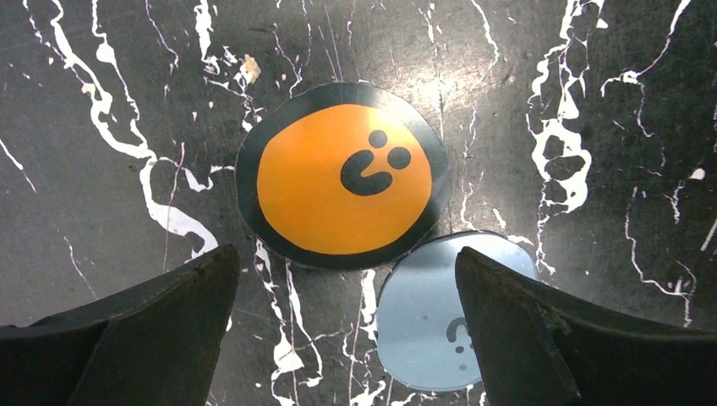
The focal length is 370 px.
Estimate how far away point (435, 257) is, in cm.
17.0
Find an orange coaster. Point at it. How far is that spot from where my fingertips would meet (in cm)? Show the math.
Where the fingertips would meet: at (346, 250), depth ≈ 14.9 cm
Orange coaster: at (342, 187), depth ≈ 15.9 cm
Ahead = object depth - fingertip depth = 15.9 - 14.9 = 1.0 cm
Right of the fingertips ≈ -0.2 cm
Down from the fingertips ≈ -2.6 cm
Straight-line distance = √(ahead² + right² + down²) = √(1.0² + (-0.2)² + (-2.6)²) = 2.8 cm
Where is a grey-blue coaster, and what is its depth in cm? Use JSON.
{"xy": [426, 325], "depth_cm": 18.1}
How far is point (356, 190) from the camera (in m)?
0.159
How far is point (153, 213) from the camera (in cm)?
16.0
